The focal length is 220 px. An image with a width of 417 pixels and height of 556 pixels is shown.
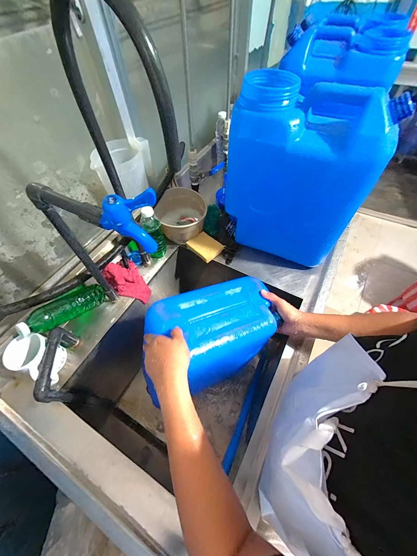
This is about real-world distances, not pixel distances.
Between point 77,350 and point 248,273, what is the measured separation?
0.524 meters

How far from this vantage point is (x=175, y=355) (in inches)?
13.93

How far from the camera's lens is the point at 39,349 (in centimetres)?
49.6

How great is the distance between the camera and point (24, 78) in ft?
1.470

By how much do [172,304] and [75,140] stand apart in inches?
19.64

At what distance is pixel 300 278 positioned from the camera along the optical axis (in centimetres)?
67.7

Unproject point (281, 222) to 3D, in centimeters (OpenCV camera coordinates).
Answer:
(19.2, -14.6, 58.7)

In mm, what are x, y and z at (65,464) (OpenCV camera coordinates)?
(-289, 375, 451)

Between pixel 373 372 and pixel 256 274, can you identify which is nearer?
pixel 373 372

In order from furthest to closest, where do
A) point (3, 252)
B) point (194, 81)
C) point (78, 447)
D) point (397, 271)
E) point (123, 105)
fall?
1. point (397, 271)
2. point (194, 81)
3. point (123, 105)
4. point (3, 252)
5. point (78, 447)

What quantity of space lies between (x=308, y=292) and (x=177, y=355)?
45.0 centimetres

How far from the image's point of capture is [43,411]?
497 mm

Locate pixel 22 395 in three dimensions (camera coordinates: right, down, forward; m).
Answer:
(-0.428, 0.270, 0.516)

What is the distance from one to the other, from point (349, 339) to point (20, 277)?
0.767 meters

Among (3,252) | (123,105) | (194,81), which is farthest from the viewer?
(194,81)

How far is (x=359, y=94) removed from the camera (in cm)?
40.3

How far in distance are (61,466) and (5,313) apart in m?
0.333

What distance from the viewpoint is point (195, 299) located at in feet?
1.673

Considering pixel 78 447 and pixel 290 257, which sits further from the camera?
pixel 290 257

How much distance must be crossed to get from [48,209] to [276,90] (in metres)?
0.468

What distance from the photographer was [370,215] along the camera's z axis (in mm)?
2076

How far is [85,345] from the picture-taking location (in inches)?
23.97
